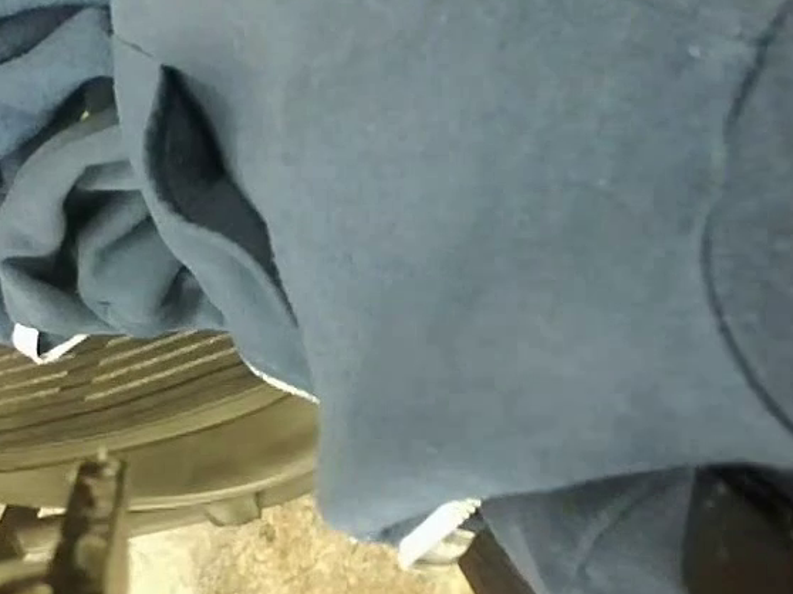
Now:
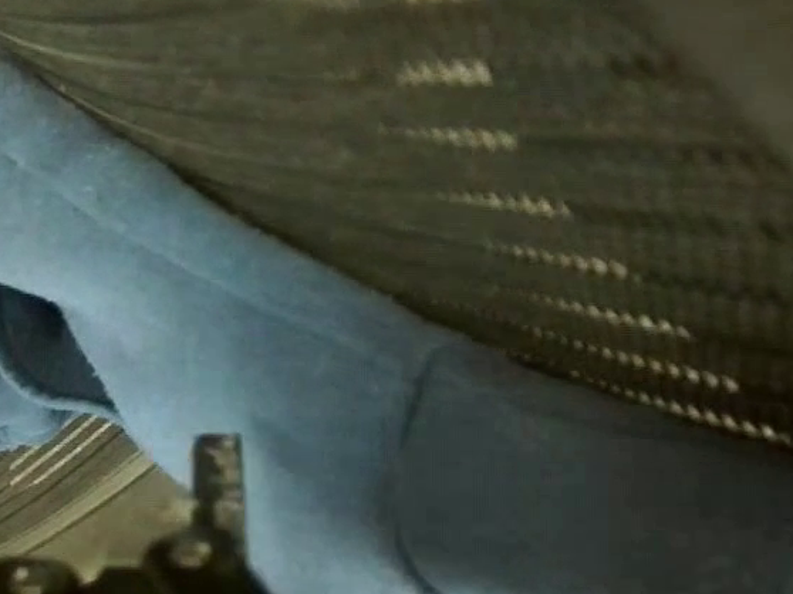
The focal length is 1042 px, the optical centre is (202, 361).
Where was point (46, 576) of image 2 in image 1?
on the gripper
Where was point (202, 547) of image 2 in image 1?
on the gripper
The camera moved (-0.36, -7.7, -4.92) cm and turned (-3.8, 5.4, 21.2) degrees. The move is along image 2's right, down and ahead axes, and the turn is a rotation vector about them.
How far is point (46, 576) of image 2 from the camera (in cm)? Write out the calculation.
Same point in image 1: it moves with the camera, so can't triangulate
Estimated depth ≈ 11.8 cm
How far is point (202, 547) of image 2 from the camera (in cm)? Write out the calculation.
Same point in image 1: it moves with the camera, so can't triangulate
Estimated depth ≈ 12.6 cm
